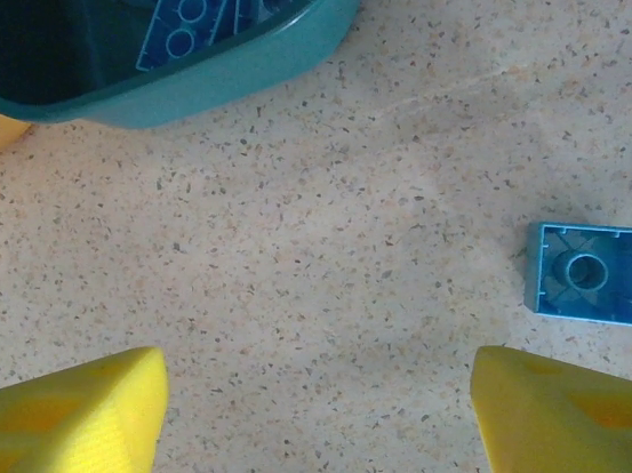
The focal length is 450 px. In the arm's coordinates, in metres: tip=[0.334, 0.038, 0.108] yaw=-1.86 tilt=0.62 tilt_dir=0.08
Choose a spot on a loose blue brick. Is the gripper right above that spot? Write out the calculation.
Loose blue brick: pixel (583, 271)
Going straight down, the gripper lands at: (375, 310)
Error right in the picture ≈ 0.075 m
Error up in the picture ≈ 0.017 m
Picture right, in the arm's axes = (cos(yaw), sin(yaw)) = (cos(-1.86), sin(-1.86)) = (-0.285, -0.958)
Picture up, in the arm's axes = (-sin(yaw), cos(yaw)) = (0.958, -0.285)
Move = error right · picture right + error up · picture up = 0.075 · (-0.285, -0.958) + 0.017 · (0.958, -0.285) = (-0.005, -0.077) m
Target = tip + move = (0.334, 0.038) + (-0.005, -0.077) = (0.329, -0.039) m
Distance to move = √((-0.005)² + (-0.077)²) = 0.077 m
Lined up (within 0.02 m)? 0.077 ≥ 0.02, so no
